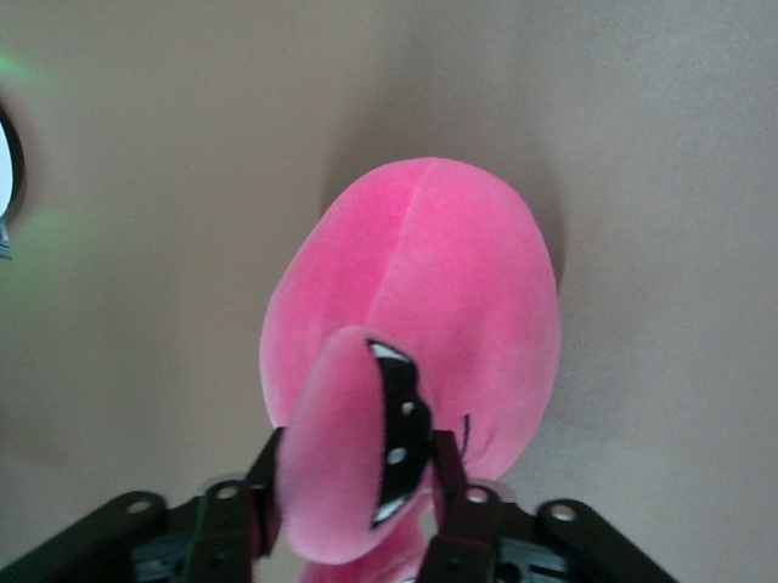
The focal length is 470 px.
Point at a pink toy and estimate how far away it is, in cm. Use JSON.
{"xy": [411, 321], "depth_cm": 15.0}
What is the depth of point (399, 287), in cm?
15.5
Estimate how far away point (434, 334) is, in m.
0.150
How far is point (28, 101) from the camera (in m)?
0.366
